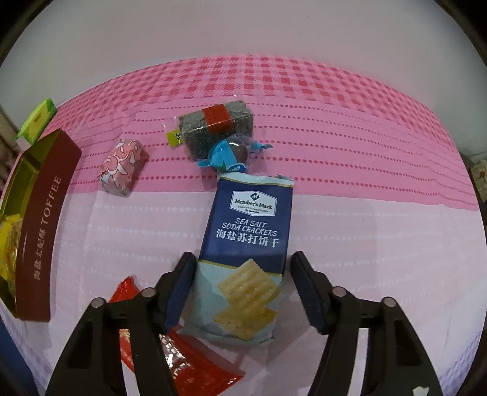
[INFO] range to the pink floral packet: 13.5 centimetres
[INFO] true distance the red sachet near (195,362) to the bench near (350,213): 15.8 centimetres
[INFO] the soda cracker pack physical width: 5.3 centimetres
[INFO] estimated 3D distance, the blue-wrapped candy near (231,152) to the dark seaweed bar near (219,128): 2.4 centimetres
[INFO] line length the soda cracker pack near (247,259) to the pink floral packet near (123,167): 12.6 centimetres
